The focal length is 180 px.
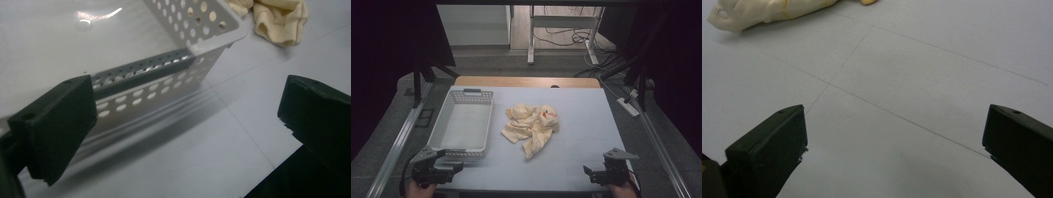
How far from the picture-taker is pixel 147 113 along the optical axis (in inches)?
7.34

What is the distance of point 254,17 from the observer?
31.8 centimetres

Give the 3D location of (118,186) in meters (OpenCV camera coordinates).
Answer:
(-0.046, 0.071, 0.148)

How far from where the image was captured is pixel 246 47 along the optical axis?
10.78 inches

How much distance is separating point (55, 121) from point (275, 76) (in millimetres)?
266

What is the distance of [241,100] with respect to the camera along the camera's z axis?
0.219m

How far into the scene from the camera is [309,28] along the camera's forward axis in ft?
1.128

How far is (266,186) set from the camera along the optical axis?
0.562 ft

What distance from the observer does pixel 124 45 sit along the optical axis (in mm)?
226

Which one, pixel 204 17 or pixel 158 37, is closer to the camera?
pixel 204 17

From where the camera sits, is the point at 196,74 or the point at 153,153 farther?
the point at 196,74

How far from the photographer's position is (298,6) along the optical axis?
26.5cm

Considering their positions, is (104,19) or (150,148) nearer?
(150,148)

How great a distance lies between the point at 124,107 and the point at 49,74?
0.305 feet

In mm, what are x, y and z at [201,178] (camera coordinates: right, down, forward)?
(23, 71, 164)

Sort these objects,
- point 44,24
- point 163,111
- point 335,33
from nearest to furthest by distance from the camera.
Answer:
1. point 163,111
2. point 44,24
3. point 335,33

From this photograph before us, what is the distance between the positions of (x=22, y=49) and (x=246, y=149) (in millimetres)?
256

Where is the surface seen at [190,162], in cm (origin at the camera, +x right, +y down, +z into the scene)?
(1.4, 5.9, 16.9)

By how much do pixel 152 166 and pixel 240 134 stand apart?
98 millimetres

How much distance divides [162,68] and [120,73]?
2.4 centimetres

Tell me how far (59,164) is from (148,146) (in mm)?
110

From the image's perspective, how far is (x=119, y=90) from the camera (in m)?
0.106

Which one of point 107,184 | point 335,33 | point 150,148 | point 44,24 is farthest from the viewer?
point 335,33
